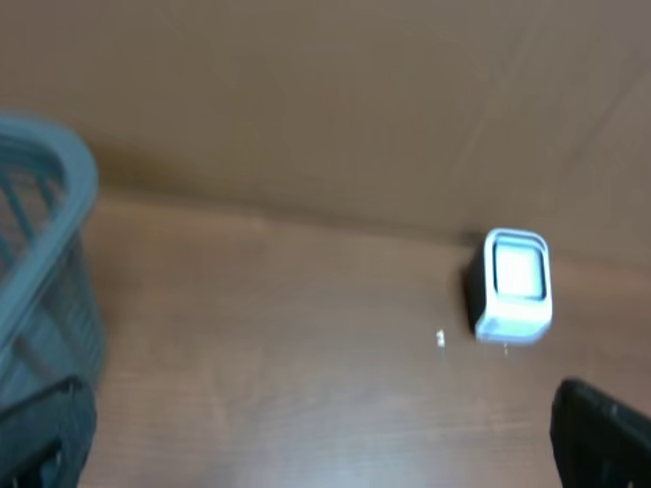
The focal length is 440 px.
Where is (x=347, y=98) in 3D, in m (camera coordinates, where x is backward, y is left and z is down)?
(-0.512, -0.026, -0.169)

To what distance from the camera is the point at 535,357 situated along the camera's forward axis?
580 mm

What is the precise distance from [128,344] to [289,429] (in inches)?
8.16

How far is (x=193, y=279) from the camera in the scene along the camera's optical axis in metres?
0.563

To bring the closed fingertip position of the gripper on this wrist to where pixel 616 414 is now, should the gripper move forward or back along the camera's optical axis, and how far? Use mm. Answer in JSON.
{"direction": "back", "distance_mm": 18}

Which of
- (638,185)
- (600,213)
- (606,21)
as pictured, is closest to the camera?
(606,21)

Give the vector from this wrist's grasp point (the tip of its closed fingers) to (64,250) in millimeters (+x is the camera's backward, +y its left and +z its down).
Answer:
(-182, 164, -30)

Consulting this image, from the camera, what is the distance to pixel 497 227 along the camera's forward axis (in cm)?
66.9

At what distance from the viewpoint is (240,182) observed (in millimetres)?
630

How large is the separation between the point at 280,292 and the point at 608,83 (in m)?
0.445

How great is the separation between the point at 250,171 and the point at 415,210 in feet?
0.809

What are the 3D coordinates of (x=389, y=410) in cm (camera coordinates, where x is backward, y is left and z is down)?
(-50.8, -7.4, 19.2)

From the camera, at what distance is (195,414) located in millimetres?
469

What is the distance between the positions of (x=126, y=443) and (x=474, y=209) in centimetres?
52.9

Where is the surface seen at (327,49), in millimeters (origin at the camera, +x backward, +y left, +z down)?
(-467, -2, -207)

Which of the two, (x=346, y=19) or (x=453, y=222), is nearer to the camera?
(x=346, y=19)

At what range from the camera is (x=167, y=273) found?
22.12 inches

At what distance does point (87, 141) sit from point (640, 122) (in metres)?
0.693

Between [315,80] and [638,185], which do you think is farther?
[638,185]

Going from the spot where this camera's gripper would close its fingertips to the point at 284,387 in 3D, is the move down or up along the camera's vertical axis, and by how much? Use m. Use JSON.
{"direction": "down", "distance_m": 0.130}

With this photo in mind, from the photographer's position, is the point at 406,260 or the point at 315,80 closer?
the point at 315,80

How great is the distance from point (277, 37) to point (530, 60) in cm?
26.7

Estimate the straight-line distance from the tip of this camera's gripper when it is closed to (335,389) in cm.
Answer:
43.7

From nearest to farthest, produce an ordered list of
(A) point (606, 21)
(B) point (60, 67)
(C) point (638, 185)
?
(A) point (606, 21), (B) point (60, 67), (C) point (638, 185)

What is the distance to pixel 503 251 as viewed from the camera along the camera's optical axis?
0.569 meters

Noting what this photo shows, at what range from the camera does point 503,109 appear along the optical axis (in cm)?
51.0

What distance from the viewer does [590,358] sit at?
0.593m
